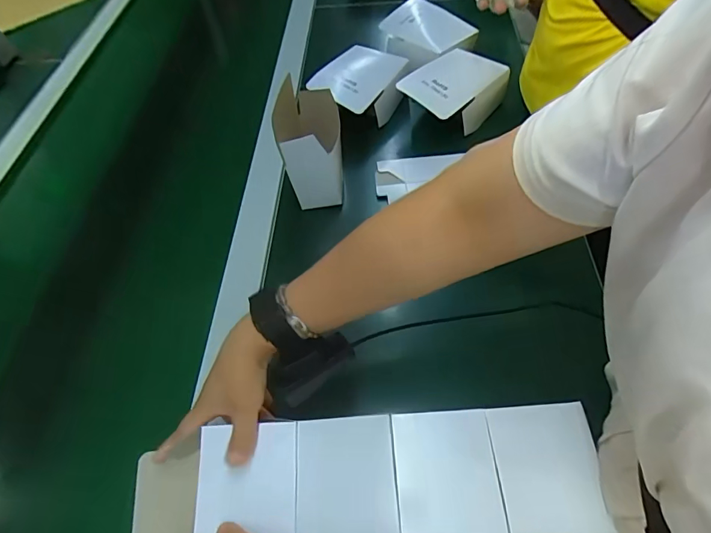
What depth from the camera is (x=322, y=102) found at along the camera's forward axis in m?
0.600

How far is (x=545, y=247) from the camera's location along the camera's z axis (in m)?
0.308

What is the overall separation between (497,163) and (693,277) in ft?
0.451

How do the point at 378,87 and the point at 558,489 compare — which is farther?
the point at 378,87

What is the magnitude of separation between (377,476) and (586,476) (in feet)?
0.537

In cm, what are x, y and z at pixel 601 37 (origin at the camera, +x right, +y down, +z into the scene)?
(28.1, -26.1, 50.4)

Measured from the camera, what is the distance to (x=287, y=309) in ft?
1.166

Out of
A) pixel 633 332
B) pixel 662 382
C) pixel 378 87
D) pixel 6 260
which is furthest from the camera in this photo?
pixel 6 260

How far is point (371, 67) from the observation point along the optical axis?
715mm

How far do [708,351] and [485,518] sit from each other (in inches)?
8.99

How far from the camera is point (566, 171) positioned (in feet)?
0.788

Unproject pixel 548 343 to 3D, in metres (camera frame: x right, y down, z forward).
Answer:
(0.208, 0.083, 0.475)

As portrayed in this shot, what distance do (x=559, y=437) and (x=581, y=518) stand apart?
2.26 inches

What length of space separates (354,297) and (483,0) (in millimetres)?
468

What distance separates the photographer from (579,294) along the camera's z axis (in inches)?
17.86

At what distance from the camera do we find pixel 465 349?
19.60 inches

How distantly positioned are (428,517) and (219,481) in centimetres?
17.1

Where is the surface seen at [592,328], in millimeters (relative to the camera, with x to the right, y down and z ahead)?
(246, 65, 459)

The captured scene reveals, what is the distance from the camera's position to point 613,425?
1.135 ft

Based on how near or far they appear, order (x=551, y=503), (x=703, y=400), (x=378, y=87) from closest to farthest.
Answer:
(x=703, y=400)
(x=551, y=503)
(x=378, y=87)

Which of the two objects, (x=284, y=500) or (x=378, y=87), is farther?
(x=378, y=87)

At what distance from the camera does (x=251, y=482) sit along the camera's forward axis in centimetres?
36.4

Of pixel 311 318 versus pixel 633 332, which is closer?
pixel 633 332
